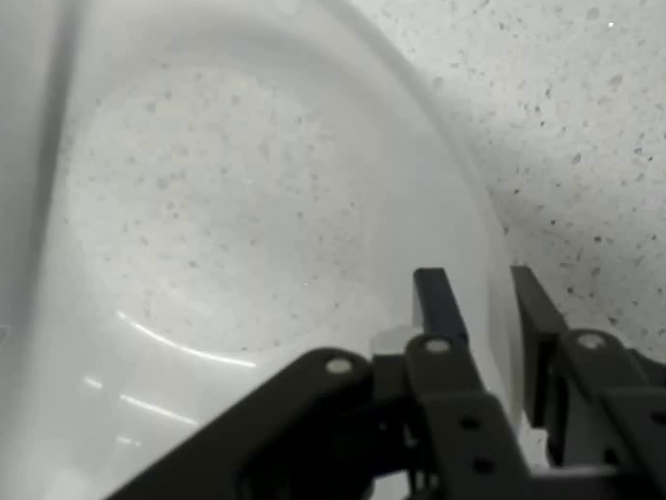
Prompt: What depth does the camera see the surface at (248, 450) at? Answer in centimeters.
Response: About 10.0cm from the camera.

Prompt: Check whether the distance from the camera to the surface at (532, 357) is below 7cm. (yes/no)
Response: No.

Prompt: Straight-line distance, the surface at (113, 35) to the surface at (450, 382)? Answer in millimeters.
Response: I get 152mm.

